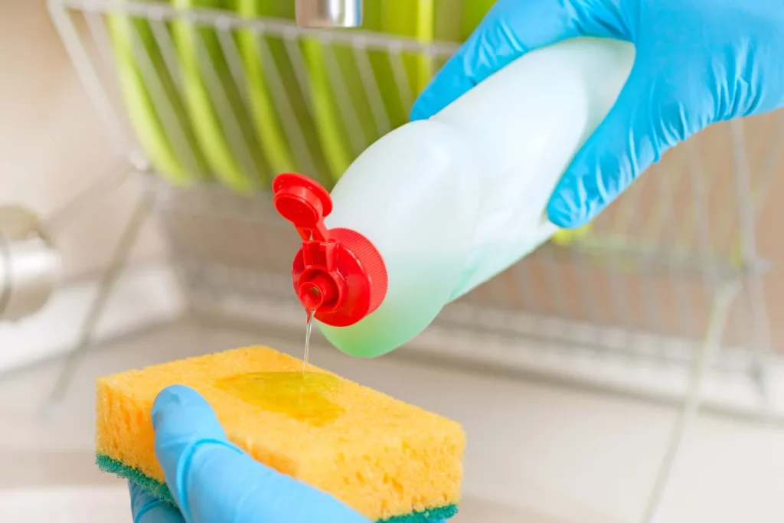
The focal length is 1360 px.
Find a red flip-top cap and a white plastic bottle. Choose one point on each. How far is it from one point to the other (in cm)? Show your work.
Red flip-top cap: at (328, 256), depth ≈ 44.8 cm
White plastic bottle: at (446, 197), depth ≈ 49.1 cm
Difference in the image plane ≈ 4.6 cm
Depth difference = 49.1 - 44.8 = 4.3 cm
Straight-line distance = √(difference in the image plane² + depth difference²) = √(4.6² + 4.3²) = 6.3 cm
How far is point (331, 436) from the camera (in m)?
0.477
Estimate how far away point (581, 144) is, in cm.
57.6
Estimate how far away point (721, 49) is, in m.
0.554
